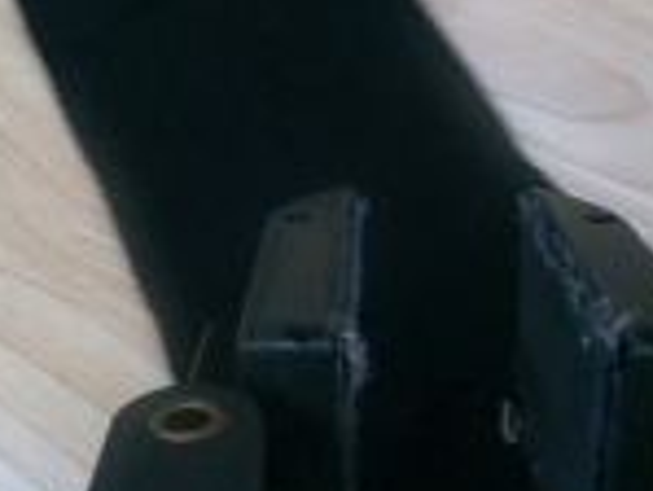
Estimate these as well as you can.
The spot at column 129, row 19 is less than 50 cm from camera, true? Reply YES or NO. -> YES
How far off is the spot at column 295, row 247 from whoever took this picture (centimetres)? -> 9.2 cm
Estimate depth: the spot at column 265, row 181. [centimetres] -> 18.2 cm
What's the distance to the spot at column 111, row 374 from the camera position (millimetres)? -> 173 mm
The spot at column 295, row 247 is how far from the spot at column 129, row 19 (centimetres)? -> 12.3 cm
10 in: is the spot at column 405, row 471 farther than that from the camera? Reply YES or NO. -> NO
